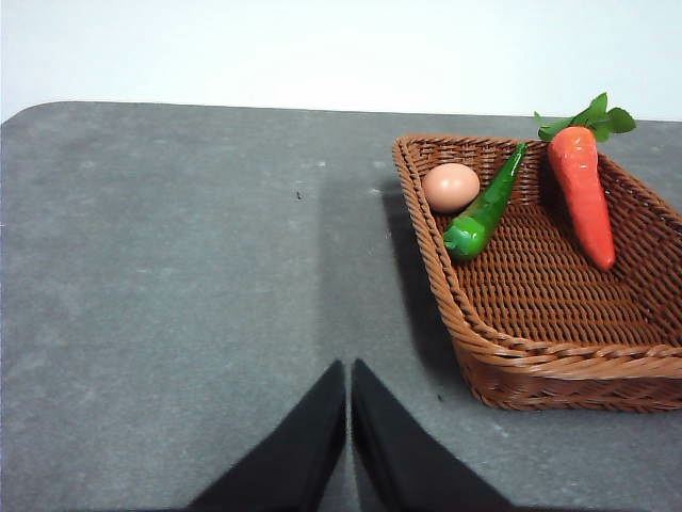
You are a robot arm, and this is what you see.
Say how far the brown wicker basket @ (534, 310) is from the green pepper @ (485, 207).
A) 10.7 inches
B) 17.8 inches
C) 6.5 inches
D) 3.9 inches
D
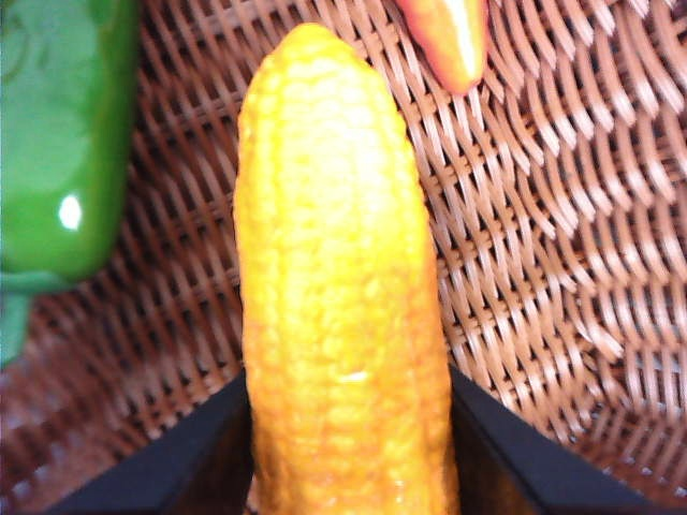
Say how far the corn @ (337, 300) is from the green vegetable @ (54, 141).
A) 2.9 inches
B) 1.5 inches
A
